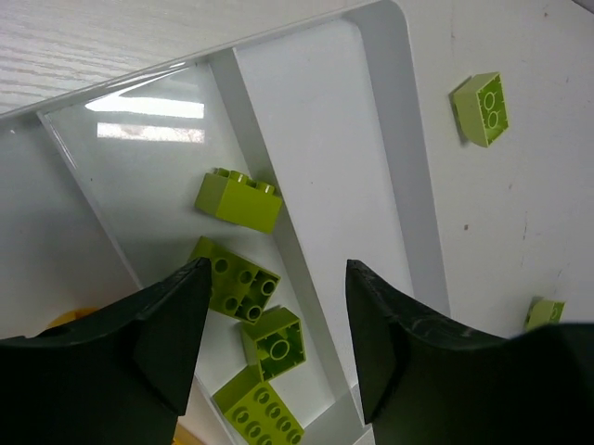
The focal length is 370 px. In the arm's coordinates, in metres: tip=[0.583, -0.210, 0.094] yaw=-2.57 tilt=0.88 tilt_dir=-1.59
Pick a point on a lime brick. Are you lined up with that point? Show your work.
Lime brick: pixel (244, 201)
Spot straight below the gripper: (216, 237)
Offset right in the image: about 0.002 m
Offset up in the image: about 0.024 m
Image right, in the arm's axes = (cos(yaw), sin(yaw)) = (cos(-2.57), sin(-2.57)) = (-0.841, -0.541)
Image up, in the arm's axes = (-sin(yaw), cos(yaw)) = (0.541, -0.841)
Move = offset right * image right + offset up * image up = 0.002 * (-0.841, -0.541) + 0.024 * (0.541, -0.841) = (0.011, -0.021) m
Goal = tip + move = (0.583, -0.210) + (0.011, -0.021) = (0.594, -0.231) m
Distance to move = sqrt(0.011^2 + (-0.021)^2) = 0.024 m
Lined up (within 0.02 m)? 0.024 >= 0.02, so no
